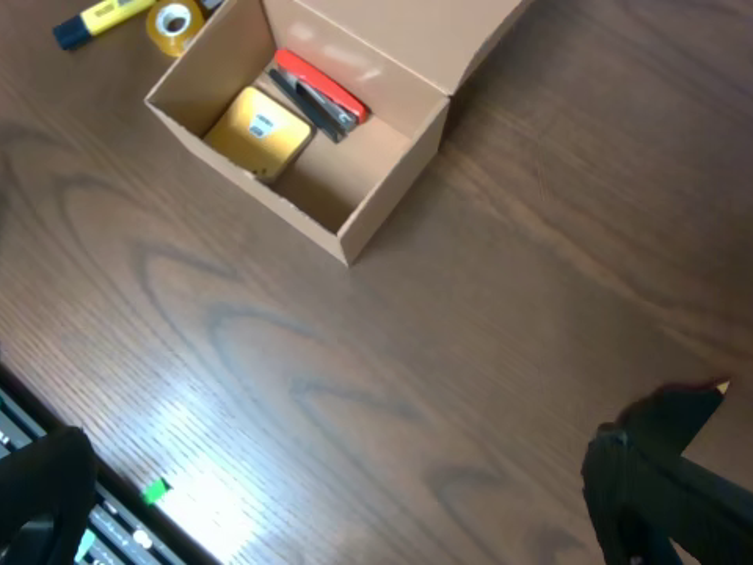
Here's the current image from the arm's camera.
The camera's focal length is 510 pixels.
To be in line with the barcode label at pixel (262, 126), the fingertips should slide 7 cm left.
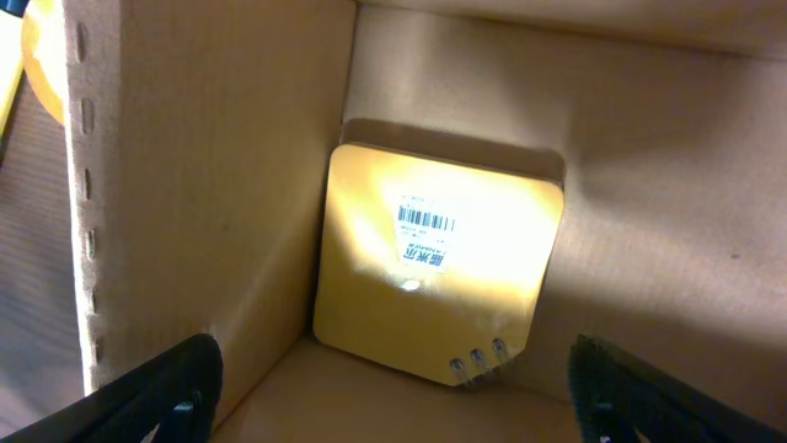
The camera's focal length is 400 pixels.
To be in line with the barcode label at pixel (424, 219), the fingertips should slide 1 cm right.
